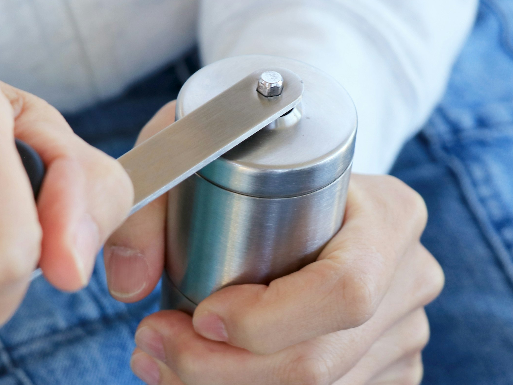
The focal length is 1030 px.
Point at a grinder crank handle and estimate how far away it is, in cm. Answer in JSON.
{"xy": [195, 135], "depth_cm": 27.9}
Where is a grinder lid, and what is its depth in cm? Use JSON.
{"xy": [285, 138], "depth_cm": 28.8}
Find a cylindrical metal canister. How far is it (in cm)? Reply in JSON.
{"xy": [242, 247], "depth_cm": 30.4}
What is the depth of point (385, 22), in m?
0.45
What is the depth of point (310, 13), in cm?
44.2
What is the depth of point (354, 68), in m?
0.43
